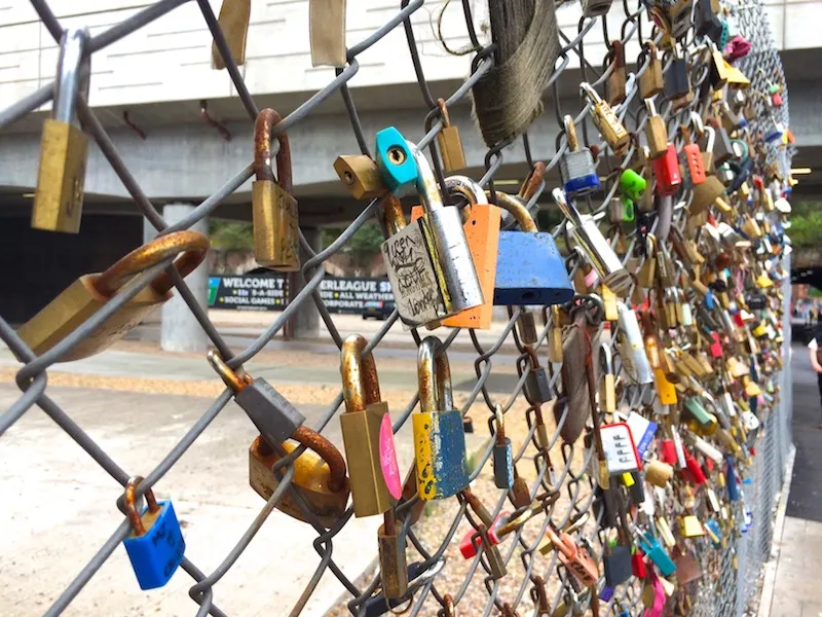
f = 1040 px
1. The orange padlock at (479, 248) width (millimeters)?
41
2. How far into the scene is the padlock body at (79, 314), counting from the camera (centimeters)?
35.1
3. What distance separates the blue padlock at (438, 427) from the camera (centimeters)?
45.6
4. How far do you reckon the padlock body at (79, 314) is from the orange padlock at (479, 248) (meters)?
0.189
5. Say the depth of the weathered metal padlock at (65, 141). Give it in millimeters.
325
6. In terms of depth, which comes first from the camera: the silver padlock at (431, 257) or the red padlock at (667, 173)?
silver padlock
